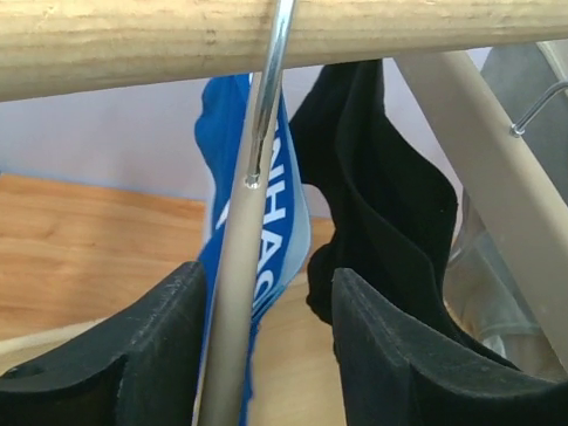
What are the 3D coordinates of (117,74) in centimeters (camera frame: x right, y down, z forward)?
(-2.7, -2.3, 8.1)

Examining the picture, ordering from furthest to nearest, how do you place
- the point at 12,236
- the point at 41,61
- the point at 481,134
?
the point at 12,236, the point at 481,134, the point at 41,61

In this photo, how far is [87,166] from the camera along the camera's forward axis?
683mm

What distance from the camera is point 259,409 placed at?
1.905ft

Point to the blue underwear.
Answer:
[288,219]

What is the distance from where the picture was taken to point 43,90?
80mm

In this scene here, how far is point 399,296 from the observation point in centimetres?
21.4

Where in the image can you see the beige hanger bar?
[230, 324]

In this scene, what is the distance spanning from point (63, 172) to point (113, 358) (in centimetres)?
68.5

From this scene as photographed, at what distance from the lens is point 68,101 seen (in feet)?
1.925

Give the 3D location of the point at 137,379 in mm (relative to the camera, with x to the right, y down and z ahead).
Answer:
(-21, 24, 72)

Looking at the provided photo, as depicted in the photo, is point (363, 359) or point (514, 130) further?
point (514, 130)

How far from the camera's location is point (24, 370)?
71 millimetres

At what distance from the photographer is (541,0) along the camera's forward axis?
3.97 inches

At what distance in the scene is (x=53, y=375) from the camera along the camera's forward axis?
2.65 inches

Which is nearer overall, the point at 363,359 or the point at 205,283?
the point at 363,359

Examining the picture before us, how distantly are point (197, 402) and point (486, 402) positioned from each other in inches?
3.44

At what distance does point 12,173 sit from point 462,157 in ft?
2.252

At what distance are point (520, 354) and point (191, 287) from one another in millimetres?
322
